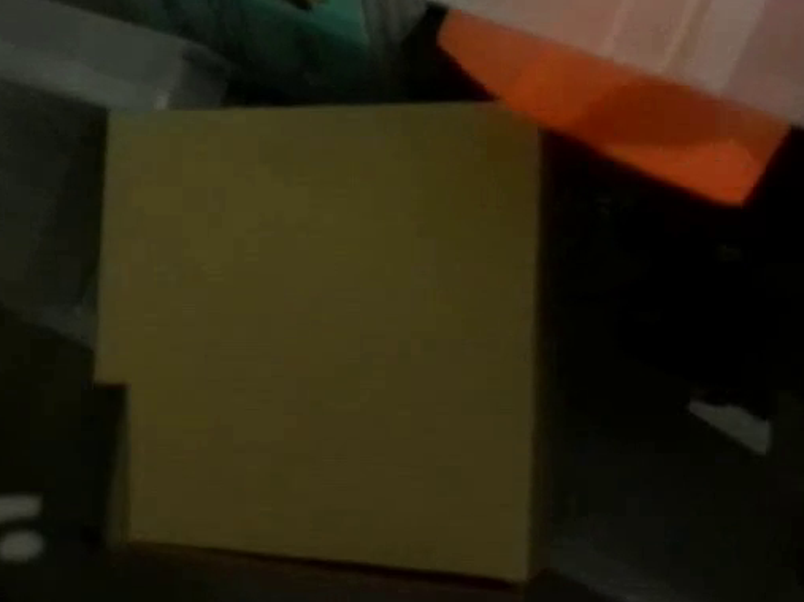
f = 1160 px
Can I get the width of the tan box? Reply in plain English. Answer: Just about 4 inches.
